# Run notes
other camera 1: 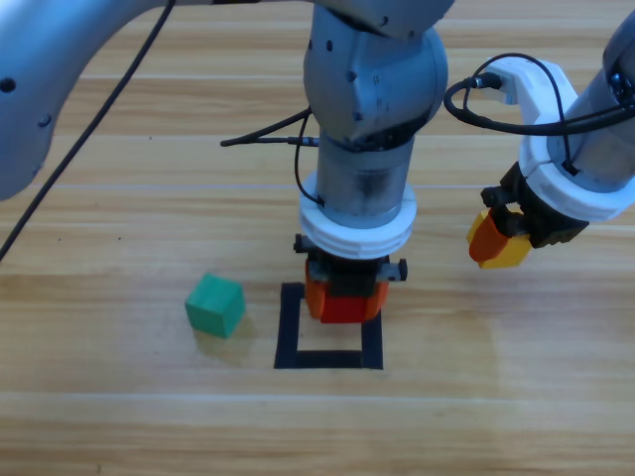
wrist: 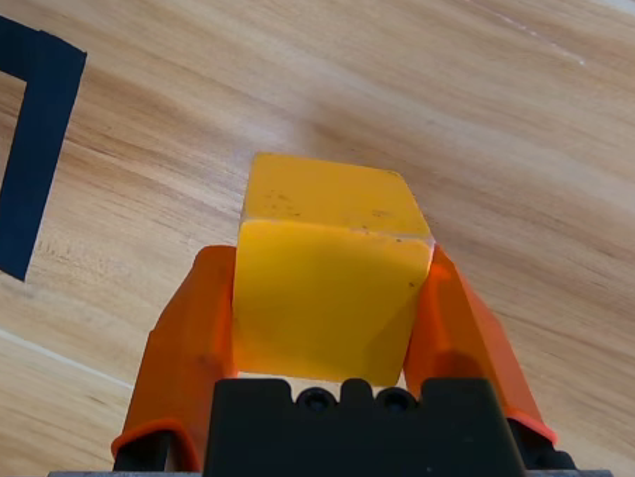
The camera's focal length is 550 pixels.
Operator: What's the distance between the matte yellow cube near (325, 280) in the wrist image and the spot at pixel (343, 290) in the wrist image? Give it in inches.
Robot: 0.2
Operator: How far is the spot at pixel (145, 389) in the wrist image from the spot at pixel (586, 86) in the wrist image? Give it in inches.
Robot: 7.0
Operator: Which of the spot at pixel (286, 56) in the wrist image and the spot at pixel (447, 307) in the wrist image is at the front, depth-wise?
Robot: spot at pixel (447, 307) in the wrist image
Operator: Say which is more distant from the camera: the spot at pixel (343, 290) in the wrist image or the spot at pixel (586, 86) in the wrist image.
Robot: spot at pixel (586, 86) in the wrist image
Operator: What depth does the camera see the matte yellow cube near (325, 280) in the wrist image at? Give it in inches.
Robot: 4.8
